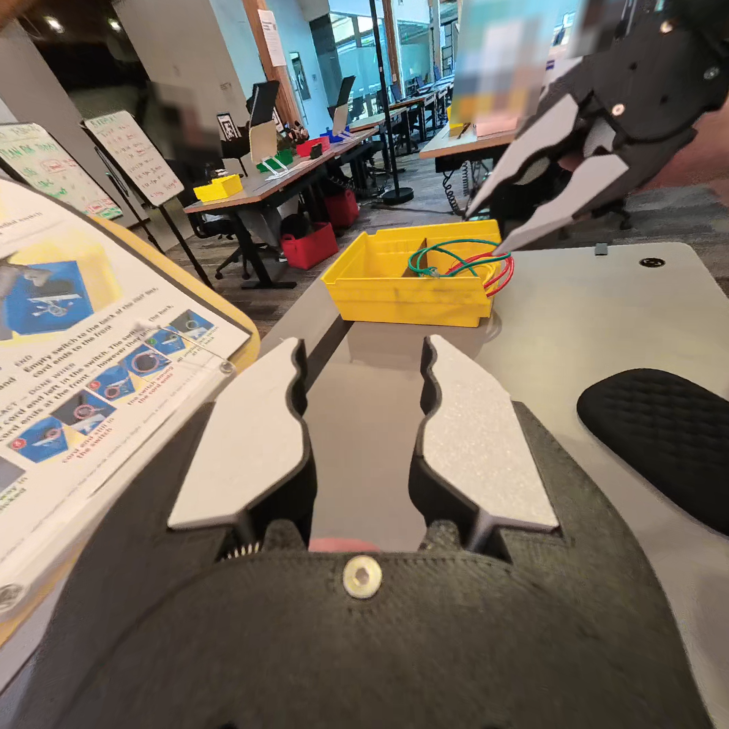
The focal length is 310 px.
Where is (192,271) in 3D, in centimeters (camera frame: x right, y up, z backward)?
(-198.7, 107.6, -352.9)

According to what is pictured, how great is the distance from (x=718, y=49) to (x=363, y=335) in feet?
1.55

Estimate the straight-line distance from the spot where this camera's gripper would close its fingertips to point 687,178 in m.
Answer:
0.28

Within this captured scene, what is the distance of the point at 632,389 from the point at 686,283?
288 mm

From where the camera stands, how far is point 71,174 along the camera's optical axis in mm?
1070

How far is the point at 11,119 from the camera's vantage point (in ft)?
9.86

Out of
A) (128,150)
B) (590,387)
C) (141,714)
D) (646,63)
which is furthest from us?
(128,150)

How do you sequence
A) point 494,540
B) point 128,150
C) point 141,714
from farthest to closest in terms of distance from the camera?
point 128,150
point 494,540
point 141,714

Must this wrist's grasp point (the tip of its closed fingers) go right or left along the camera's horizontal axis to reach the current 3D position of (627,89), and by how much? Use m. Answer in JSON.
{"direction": "right", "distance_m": 0.174}

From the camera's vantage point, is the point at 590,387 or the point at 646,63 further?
the point at 590,387

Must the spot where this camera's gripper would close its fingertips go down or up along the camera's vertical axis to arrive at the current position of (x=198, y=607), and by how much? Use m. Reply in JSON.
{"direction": "down", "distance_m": 0.047}

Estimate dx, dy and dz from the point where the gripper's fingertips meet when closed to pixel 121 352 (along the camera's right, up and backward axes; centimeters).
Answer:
(-21.6, 0.0, -12.9)

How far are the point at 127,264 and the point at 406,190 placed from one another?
401.2 centimetres

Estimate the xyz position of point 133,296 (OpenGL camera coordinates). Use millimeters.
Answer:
(-225, 66, -298)

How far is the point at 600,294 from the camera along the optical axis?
0.51m

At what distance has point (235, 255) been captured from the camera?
3071mm

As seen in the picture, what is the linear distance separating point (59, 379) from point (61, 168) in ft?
4.33

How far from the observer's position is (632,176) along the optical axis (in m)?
0.21

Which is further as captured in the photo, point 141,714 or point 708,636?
point 708,636

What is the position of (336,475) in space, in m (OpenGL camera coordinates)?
(-0.035, -0.138, -0.380)

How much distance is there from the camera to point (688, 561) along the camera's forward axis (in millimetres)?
250

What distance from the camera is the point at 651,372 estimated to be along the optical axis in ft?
1.18

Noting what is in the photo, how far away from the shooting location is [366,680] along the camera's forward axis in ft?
0.13

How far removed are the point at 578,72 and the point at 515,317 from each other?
342 mm

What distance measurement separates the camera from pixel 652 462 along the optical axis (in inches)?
11.55

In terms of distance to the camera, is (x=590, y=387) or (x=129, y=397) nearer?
(x=129, y=397)
